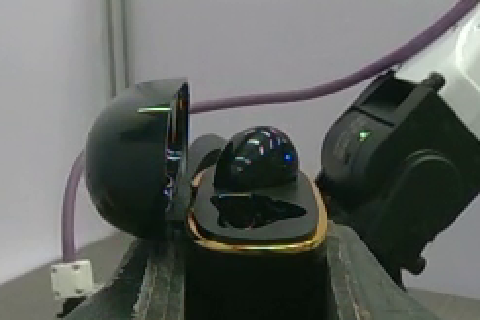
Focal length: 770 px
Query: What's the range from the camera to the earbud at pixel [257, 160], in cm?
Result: ~13.4 cm
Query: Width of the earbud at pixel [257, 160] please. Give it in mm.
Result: ~14 mm
